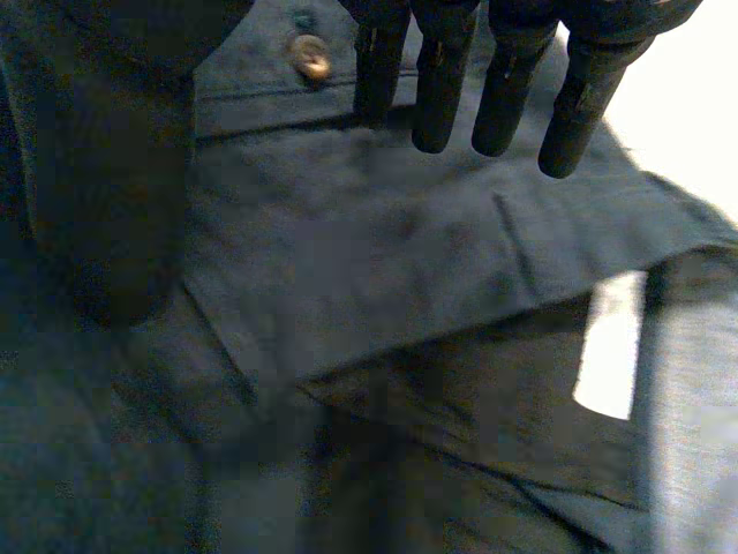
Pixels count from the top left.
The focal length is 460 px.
### Estimate the camera's range to point x=672, y=89. (Unit: centimetres)
Approx. 52.7 cm

### Range to point x=736, y=163 (centimetres)?
Approx. 47.6 cm

### Looking at this photo, what's the depth of point x=663, y=50 (centimetres)?
Approx. 53.7 cm

### Estimate the distance that separates point x=672, y=89 and point x=736, y=163. (Unit: centimetres)
Approx. 11.6 cm

